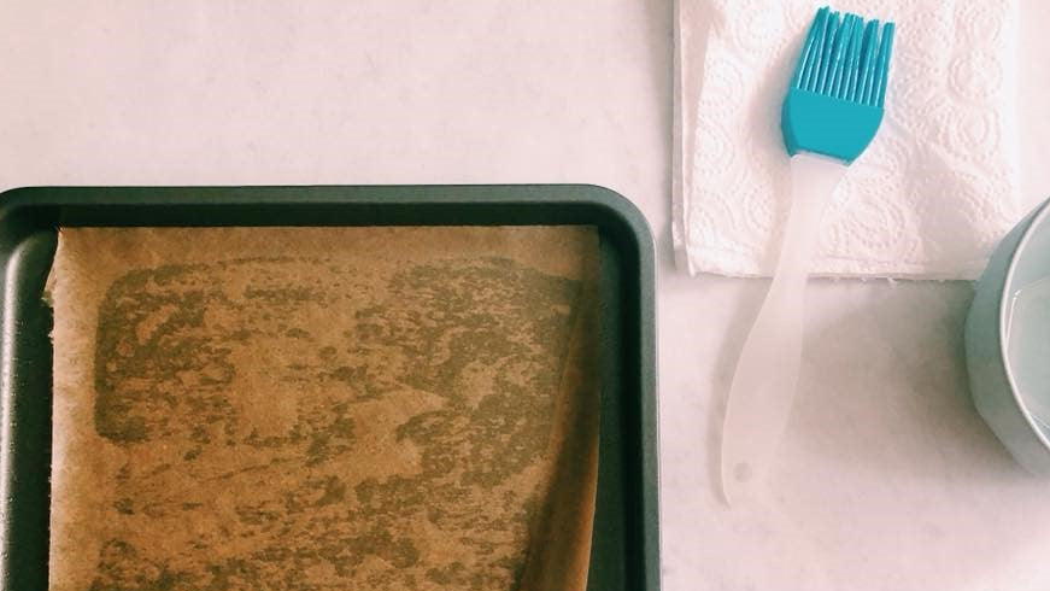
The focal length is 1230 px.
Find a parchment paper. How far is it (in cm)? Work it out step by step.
Pixel: (321, 463)
Edges: (51, 526), (596, 405)
Size in pixels = √((596 − 51)² + (526 − 405)²) = 558 px
Physical size ≈ 19.7 cm
Distance from the camera = focal length × physical size ÷ size in pixels = 1230 × 19.7 ÷ 558 = 43.4 cm
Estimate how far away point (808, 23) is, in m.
0.446
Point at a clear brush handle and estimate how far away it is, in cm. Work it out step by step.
Pixel: (775, 339)
Edges: (732, 503), (821, 156)
Size in pixels = √((821 − 732)² + (503 − 156)²) = 358 px
Physical size ≈ 12.9 cm
Distance from the camera = focal length × physical size ÷ size in pixels = 1230 × 12.9 ÷ 358 = 44.3 cm
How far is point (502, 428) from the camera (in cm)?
43.8
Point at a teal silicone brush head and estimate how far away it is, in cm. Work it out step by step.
Pixel: (838, 86)
Edges: (817, 152), (860, 17)
Size in pixels = √((860 − 817)² + (152 − 17)²) = 142 px
Physical size ≈ 5.0 cm
Distance from the camera = focal length × physical size ÷ size in pixels = 1230 × 5.0 ÷ 142 = 43.3 cm
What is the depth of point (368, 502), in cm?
43.4
